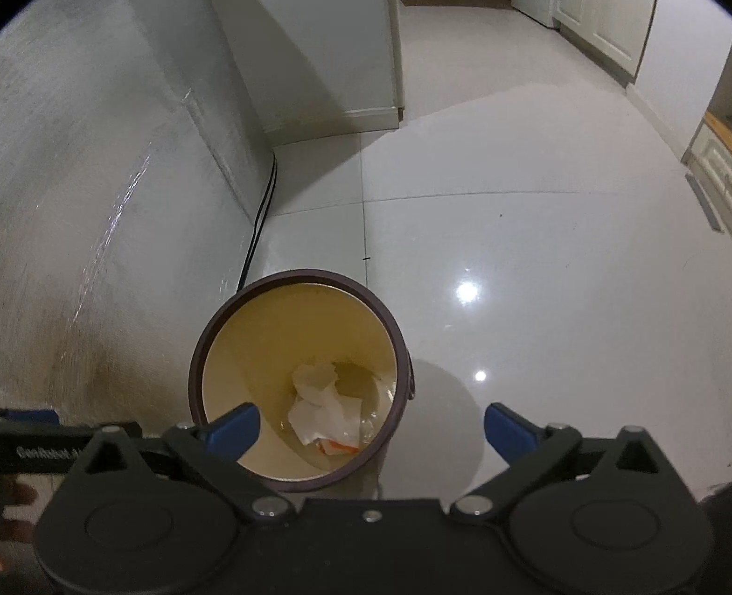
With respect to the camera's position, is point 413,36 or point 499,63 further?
point 413,36

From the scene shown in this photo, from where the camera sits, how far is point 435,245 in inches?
28.59

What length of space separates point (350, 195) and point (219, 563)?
32.99 inches

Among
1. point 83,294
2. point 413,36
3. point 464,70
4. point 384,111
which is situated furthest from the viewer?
point 413,36

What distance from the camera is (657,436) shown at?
45.8 cm

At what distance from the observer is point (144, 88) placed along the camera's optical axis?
0.363 metres

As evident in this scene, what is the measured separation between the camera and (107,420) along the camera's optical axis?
0.303 meters

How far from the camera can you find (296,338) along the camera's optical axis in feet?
1.647

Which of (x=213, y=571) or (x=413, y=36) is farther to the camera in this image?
(x=413, y=36)

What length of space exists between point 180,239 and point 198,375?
0.242 meters

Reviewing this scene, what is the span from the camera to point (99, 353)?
0.307 metres

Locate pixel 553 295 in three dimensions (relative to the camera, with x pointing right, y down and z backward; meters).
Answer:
(0.380, -0.010, -0.636)

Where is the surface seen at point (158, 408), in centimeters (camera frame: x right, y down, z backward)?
(-29.1, 14.8, -40.3)

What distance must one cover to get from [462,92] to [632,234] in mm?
735

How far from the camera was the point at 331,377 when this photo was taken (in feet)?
1.901

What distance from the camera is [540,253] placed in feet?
2.250

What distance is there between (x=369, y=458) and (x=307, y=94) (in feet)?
2.968

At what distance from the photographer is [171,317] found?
0.456 meters

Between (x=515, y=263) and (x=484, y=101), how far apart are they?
672mm

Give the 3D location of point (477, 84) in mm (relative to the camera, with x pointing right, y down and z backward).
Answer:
(398, -793, -1059)

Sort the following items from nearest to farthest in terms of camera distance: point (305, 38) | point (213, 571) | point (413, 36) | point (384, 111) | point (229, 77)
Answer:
1. point (213, 571)
2. point (229, 77)
3. point (305, 38)
4. point (384, 111)
5. point (413, 36)

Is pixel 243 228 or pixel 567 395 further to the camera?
pixel 243 228

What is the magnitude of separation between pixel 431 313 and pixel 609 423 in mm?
410
